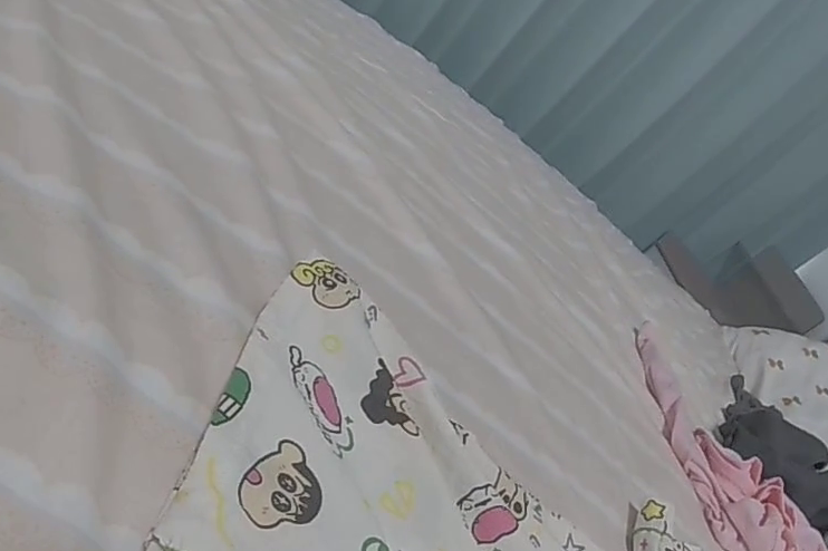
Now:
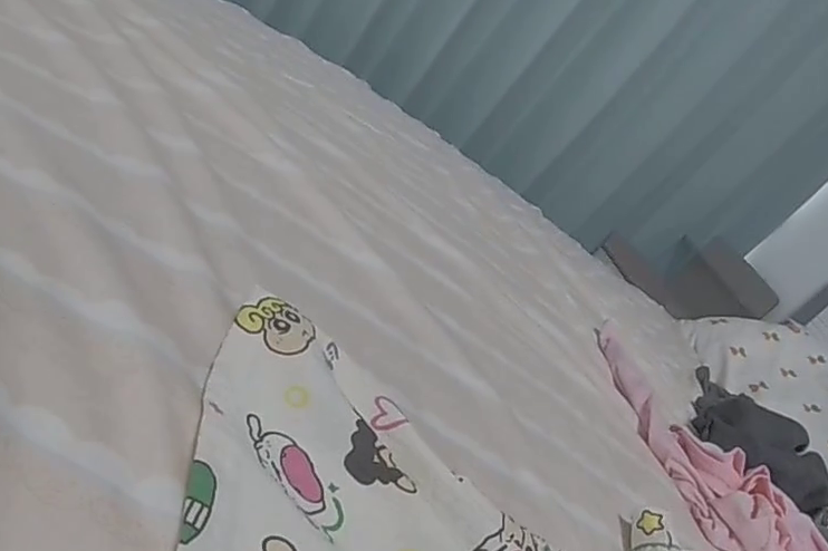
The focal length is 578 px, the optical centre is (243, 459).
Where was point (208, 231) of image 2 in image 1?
[285, 217]
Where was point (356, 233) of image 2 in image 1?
[415, 224]
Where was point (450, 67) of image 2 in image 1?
[519, 55]
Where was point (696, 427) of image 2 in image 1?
[721, 433]
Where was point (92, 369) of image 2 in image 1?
[188, 336]
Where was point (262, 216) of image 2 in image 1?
[332, 204]
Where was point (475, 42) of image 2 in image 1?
[547, 32]
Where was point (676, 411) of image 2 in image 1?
[704, 415]
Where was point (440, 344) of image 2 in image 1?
[482, 333]
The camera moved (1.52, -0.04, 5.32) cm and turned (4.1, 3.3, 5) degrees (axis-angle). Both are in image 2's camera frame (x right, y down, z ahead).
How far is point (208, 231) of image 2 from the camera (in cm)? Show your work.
Match in image 1: (285, 217)
Lens distortion: too large to triangulate
Depth by eye: about 35.6 cm
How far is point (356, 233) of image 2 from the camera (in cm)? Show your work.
Match in image 1: (415, 224)
Lens distortion: too large to triangulate
Depth by eye: about 47.0 cm
